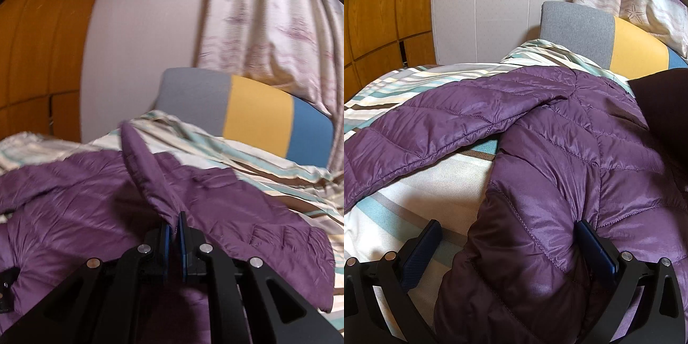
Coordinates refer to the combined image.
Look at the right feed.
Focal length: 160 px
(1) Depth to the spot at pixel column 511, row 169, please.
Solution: About 114 millimeters
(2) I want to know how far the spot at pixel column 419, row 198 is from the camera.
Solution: About 113 millimeters
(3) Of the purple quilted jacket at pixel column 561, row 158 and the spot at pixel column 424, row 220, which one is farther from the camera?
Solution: The purple quilted jacket at pixel column 561, row 158
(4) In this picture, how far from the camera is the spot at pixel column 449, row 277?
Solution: About 74 millimeters
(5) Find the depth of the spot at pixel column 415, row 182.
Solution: About 121 millimeters
